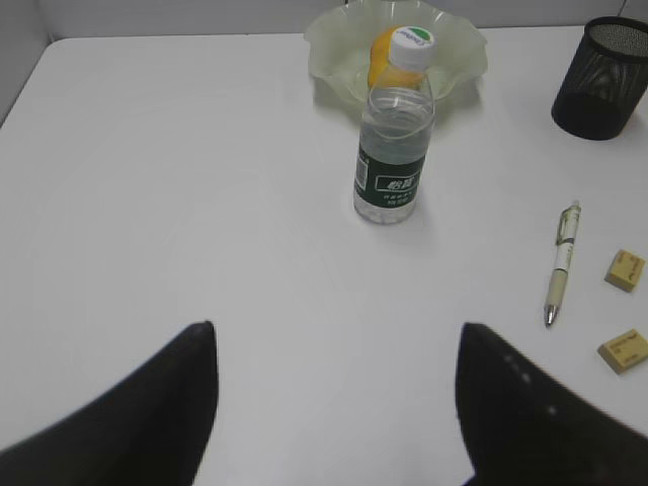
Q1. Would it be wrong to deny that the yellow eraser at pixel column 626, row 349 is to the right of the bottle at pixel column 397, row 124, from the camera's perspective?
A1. yes

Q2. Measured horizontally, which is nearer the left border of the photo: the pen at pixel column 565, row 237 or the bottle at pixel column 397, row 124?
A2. the bottle

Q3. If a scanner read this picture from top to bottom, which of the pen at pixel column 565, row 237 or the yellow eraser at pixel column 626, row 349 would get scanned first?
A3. the pen

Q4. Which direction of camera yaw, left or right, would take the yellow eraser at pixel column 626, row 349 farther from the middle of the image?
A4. left

